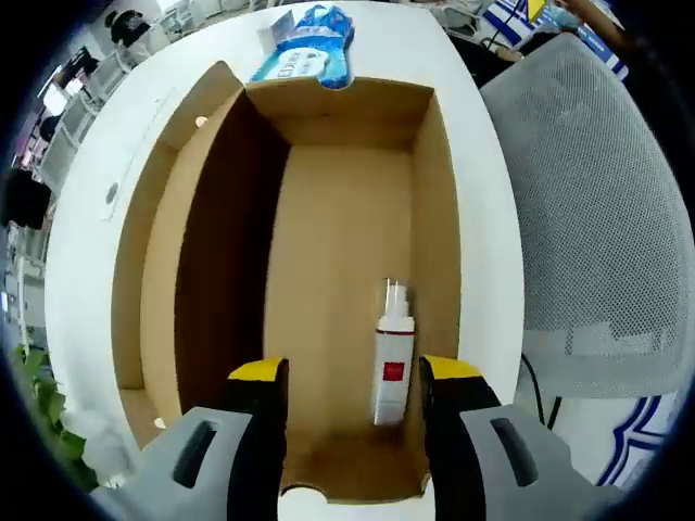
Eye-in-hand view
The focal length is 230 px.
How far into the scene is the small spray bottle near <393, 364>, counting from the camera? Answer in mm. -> 152 mm.
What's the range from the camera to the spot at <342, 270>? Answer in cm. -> 19.2 cm.
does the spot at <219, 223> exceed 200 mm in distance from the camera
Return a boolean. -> False
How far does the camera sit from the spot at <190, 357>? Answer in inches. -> 4.0 in.
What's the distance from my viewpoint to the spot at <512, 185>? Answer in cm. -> 24.6 cm.
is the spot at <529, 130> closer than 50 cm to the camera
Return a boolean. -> True
